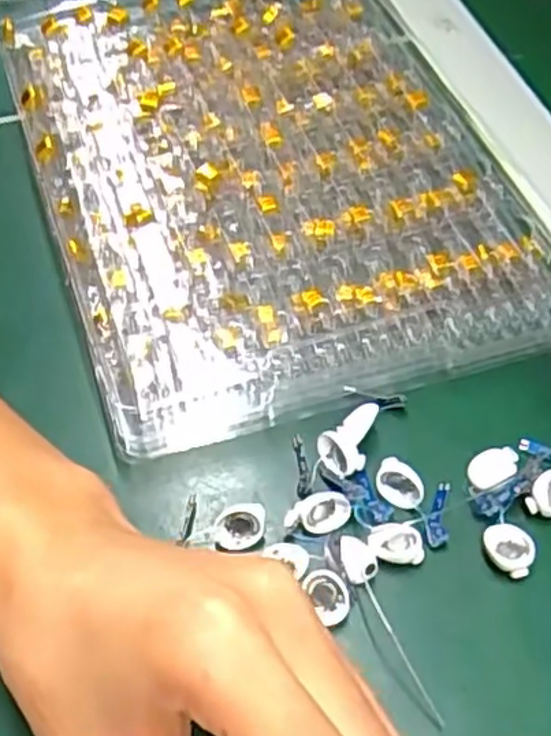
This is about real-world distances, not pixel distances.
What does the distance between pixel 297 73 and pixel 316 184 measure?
0.268ft

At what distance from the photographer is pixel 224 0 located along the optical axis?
456mm

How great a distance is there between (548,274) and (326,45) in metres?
0.168

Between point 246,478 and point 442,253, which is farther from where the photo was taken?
point 442,253

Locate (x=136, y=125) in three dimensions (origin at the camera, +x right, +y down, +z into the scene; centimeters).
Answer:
(-6.7, -11.4, 39.1)

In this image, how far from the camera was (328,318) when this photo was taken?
1.051 ft

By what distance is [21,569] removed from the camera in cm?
21.9

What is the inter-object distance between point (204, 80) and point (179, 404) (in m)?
0.186

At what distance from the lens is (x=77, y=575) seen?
0.209 m

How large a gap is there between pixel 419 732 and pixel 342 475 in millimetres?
93

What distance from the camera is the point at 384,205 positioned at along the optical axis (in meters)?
0.366

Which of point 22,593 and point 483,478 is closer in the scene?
point 22,593

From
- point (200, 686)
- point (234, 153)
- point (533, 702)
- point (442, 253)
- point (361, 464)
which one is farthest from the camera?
point (234, 153)

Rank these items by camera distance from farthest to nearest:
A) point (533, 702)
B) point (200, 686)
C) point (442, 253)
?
point (442, 253) → point (533, 702) → point (200, 686)

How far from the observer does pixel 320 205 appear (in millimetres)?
369

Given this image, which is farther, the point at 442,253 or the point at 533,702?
the point at 442,253

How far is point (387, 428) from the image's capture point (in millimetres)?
316

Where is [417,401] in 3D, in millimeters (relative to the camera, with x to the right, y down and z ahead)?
(56, 14, 324)

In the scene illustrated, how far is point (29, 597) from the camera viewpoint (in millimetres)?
215

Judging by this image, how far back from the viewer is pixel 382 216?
0.361 meters

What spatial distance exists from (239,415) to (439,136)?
0.166 meters

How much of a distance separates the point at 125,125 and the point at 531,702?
0.995 ft

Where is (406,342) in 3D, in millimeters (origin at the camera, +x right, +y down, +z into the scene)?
(53, -9, 333)
